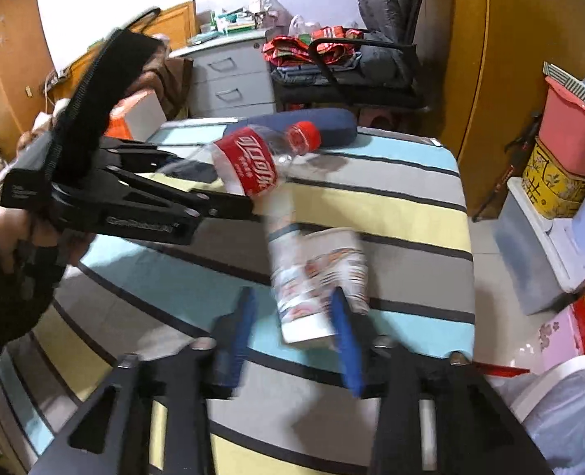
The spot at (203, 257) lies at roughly 19 cm from the camera.
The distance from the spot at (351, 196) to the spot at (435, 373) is 17 cm.
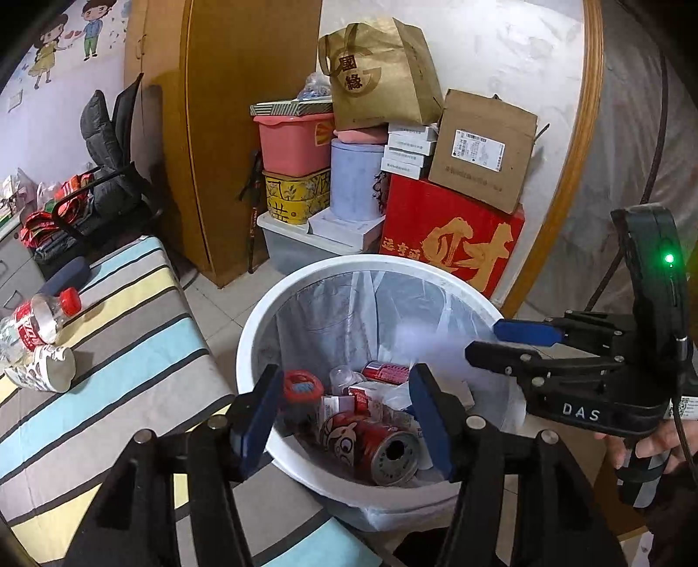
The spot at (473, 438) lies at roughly 7 cm from the camera.
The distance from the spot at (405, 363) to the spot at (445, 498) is 24 cm.
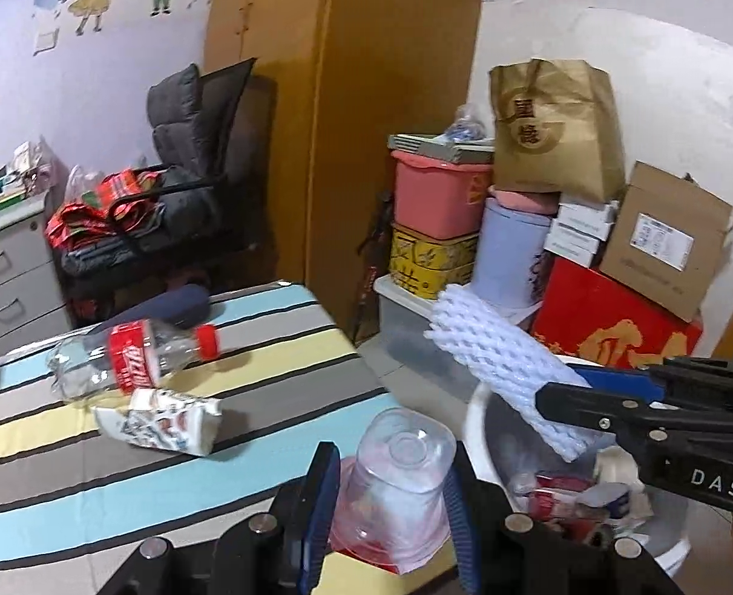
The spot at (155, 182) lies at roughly 83 cm from the camera.
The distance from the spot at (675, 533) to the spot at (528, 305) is 77 cm.
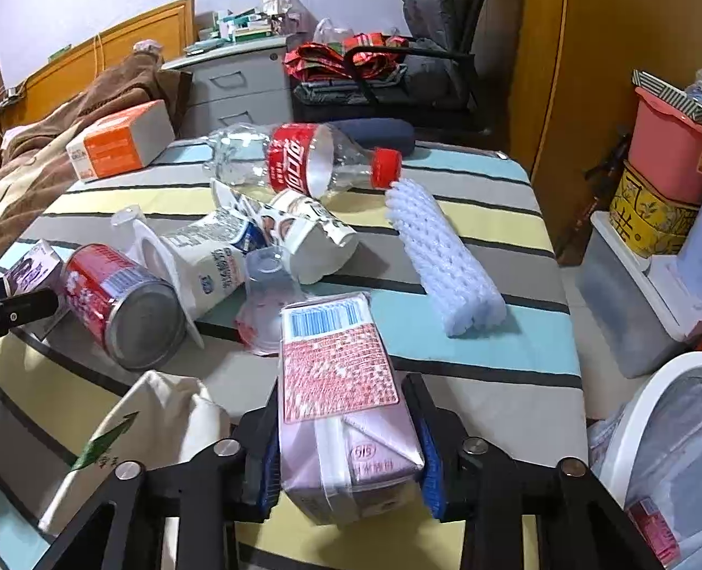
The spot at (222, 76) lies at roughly 81 cm from the camera.
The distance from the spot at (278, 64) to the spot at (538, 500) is 105 cm.
